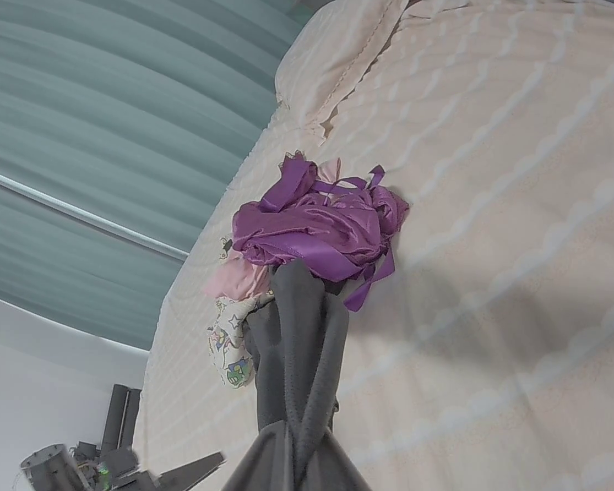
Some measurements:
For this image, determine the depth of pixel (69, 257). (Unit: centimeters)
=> That's 182.7 centimeters.
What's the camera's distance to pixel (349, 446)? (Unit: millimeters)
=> Maybe 249 millimeters.
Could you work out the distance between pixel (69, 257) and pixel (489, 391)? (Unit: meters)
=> 2.610 meters
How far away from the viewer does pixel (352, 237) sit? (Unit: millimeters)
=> It's about 332 millimeters away.
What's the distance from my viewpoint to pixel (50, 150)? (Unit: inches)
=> Looks like 52.1 inches.
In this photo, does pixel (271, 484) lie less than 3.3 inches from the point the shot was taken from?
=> Yes
